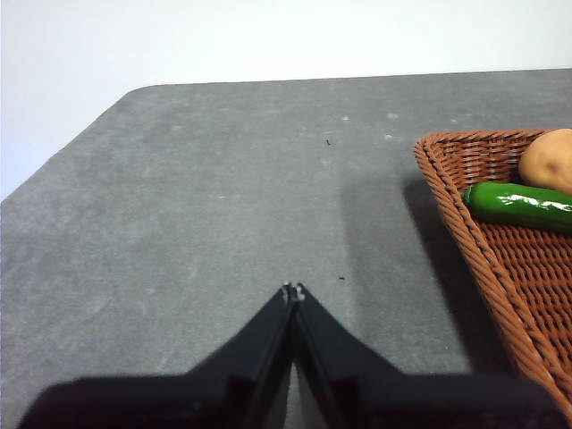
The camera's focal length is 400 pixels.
Camera-to-spot at pixel <468, 143> range?
(A) 110 millimeters
(B) 198 millimeters
(C) 61 millimeters
(D) 359 millimeters
D
Work out how far the spot at pixel <526, 310> is from the camera's viewpoint.
(A) 299 millimeters
(B) 192 millimeters
B
Tell me if the spot at pixel <53, 138> is beyond 1000 millimeters from the camera.
(A) Yes
(B) No
B
Check whether the spot at pixel <277, 240> lies at a greater depth than the spot at pixel <282, 73>.
(A) Yes
(B) No
B
